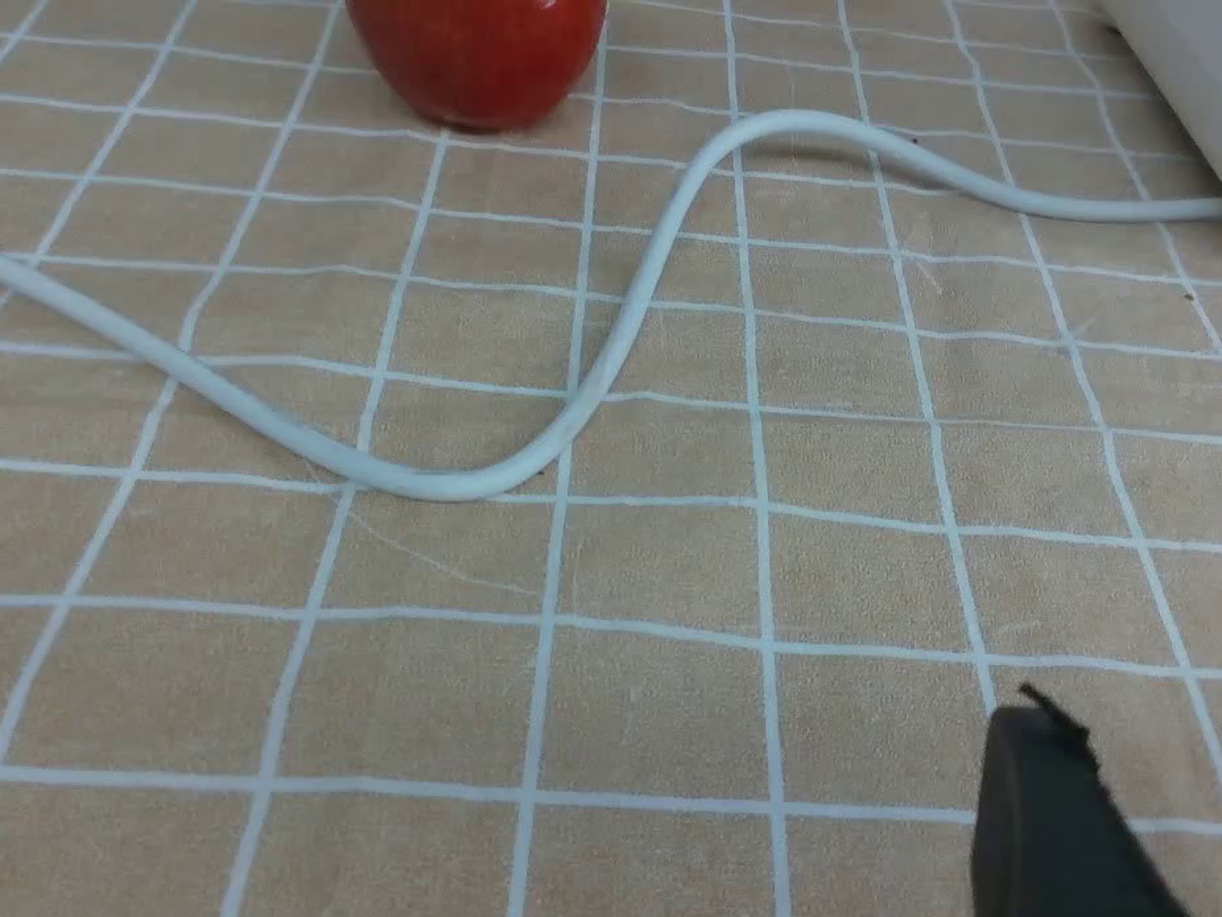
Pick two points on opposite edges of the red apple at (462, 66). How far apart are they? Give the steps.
Actual span ~ 6.6 cm
Edges: (375, 66), (587, 66)
Apparent span = 587 - 375 = 212 px
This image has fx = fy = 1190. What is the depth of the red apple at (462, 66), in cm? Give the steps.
Depth = focal length * actual span / apparent span = 1190 * 6.6 / 212 = 37.0 cm
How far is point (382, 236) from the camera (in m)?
0.346
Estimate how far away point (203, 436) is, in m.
0.283
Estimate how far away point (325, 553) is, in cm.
26.3
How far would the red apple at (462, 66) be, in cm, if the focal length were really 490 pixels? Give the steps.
Depth = focal length * actual span / apparent span = 490 * 6.6 / 212 = 15.3 cm
